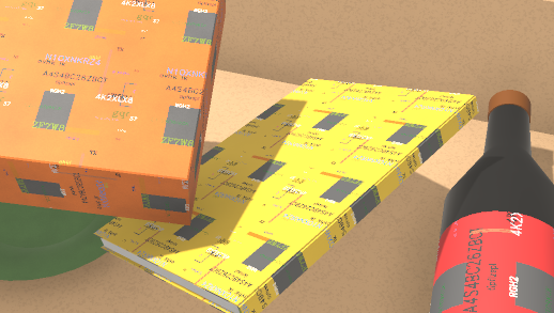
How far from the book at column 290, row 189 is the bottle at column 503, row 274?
122 millimeters
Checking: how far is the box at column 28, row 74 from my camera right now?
383 millimeters
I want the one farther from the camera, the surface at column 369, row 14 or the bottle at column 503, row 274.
The surface at column 369, row 14
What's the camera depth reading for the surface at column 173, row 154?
366 millimeters
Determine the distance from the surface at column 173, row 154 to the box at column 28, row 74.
97 millimeters
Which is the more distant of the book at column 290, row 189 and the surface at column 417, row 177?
The surface at column 417, row 177
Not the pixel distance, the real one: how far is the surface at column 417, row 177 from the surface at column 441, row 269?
135 millimeters
